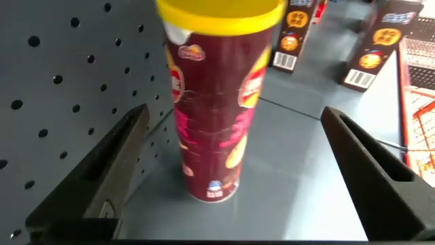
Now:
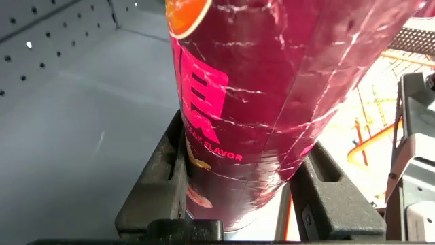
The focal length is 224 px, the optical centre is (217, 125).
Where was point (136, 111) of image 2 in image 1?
[266, 185]
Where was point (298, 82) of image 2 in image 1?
moved
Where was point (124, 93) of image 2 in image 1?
[251, 164]
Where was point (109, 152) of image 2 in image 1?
[254, 228]
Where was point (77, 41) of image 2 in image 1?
hidden
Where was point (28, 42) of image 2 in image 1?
hidden
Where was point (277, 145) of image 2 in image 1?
on the gripper
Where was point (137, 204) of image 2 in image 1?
on the gripper
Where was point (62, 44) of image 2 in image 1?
hidden
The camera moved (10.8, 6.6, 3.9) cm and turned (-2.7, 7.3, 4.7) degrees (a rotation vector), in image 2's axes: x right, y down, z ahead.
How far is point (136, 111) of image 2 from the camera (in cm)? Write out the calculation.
Same point in image 1: (266, 185)
Lens distortion: small
Corrected for the turn = (266, 185) rotated by (2.7, -7.3, -4.7) degrees = (241, 170)
Shift in x = 241 - 136 = 105 px
Pixels from centre = 241 - 217 = 24 px
Depth = (focal length * move right - pixels from centre * move ahead) / shift = (224 * 10.8 - 24 * 3.9) / 105 = (2419.2 - 93.6) / 105 = 2325.6 / 105 = 22.1 cm
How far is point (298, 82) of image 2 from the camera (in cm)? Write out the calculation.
Same point in image 1: it moved, so can't triangulate
Depth ≈ 4.6 cm
